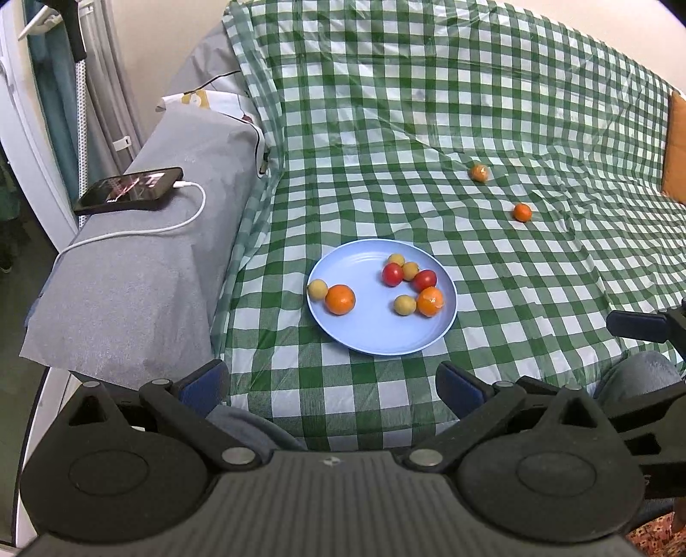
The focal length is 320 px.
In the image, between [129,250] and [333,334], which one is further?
[333,334]

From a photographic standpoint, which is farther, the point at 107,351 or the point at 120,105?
the point at 120,105

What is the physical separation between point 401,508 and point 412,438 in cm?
31.4

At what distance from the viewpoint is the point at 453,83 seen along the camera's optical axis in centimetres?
61.0

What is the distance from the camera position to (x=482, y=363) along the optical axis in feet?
1.177

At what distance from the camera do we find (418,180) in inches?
24.66

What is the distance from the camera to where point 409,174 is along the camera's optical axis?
643 mm

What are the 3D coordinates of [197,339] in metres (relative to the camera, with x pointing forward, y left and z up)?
(0.322, 0.150, -0.058)

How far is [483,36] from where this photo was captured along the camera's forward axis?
52.5cm

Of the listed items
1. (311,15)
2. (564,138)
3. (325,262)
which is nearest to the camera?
(325,262)

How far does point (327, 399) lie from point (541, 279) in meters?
0.386

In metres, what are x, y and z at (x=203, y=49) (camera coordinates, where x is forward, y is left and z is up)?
(0.527, 0.298, 0.534)

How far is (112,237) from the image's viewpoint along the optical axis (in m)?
0.284

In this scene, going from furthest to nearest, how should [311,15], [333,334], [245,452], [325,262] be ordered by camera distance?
1. [311,15]
2. [325,262]
3. [333,334]
4. [245,452]

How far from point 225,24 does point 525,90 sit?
74.5cm

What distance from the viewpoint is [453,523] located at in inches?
1.56

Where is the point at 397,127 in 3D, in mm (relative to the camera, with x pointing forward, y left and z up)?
(659, -142, 364)

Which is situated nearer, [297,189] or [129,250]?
[129,250]

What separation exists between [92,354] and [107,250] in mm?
121

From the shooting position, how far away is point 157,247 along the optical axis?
0.985 ft

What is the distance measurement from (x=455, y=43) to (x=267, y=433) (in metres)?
0.833

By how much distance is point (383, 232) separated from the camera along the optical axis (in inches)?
20.75

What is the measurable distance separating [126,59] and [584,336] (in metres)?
1.353
